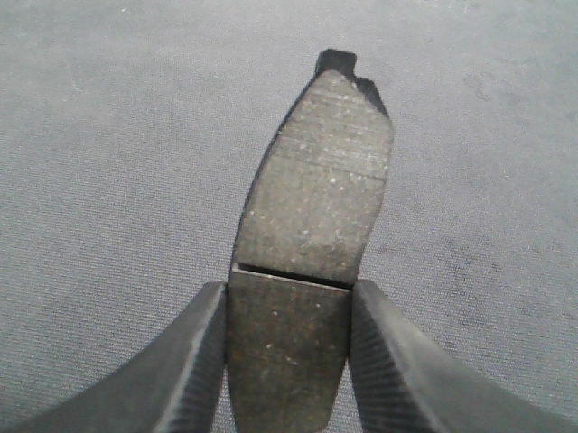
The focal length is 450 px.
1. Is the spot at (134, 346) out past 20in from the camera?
no
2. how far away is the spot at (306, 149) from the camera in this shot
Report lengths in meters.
0.117
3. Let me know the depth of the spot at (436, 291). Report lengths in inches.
13.0
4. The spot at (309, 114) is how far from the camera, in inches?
4.6
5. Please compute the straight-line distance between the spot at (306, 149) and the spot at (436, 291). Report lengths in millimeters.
251
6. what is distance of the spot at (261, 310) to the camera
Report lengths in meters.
0.119
